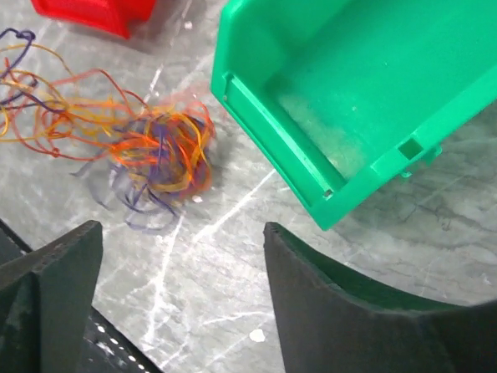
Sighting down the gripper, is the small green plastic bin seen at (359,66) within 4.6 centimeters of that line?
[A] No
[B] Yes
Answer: A
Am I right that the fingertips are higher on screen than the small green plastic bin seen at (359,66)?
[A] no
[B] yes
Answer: A
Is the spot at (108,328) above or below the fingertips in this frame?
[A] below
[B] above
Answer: A
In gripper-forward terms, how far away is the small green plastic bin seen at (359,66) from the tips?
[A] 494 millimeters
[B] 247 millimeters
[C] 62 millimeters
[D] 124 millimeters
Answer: D
